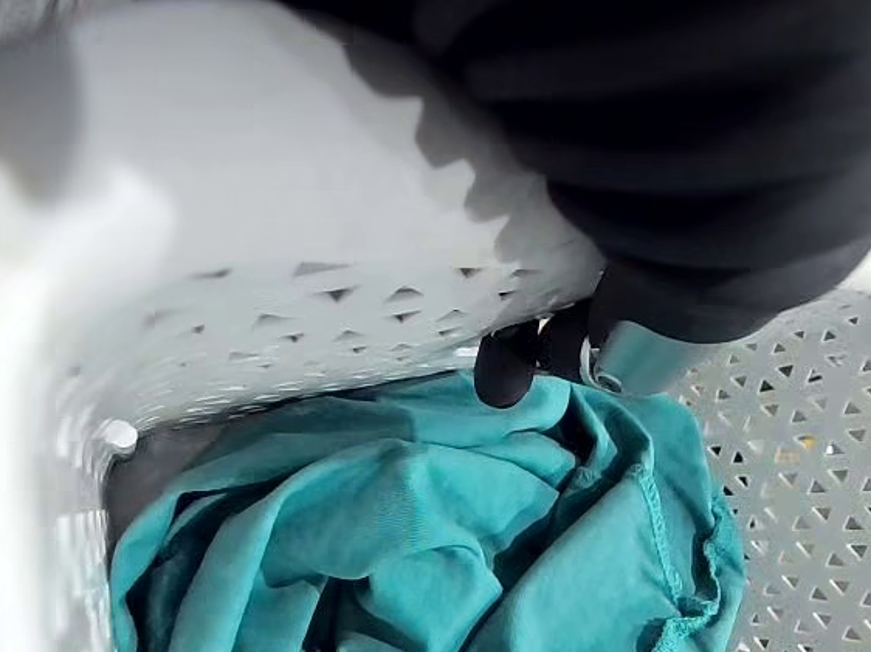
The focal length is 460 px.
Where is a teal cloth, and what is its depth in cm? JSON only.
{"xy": [420, 549], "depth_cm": 13.3}
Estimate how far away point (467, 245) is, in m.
0.065
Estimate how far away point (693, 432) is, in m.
0.197
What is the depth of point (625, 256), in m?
0.064
